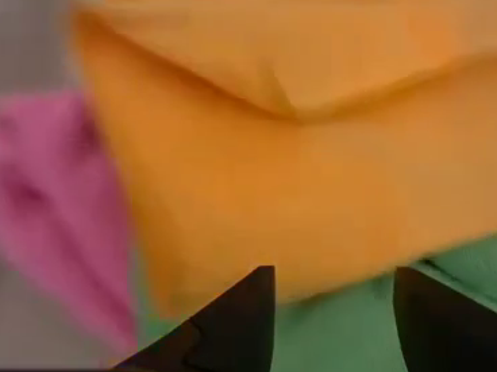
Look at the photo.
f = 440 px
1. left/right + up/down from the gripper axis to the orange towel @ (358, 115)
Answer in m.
Go 0.013m to the right and 0.032m up.
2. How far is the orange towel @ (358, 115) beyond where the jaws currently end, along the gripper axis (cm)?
Looks like 9.4cm.
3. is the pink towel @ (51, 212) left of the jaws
Yes
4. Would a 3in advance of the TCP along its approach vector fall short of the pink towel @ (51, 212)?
No
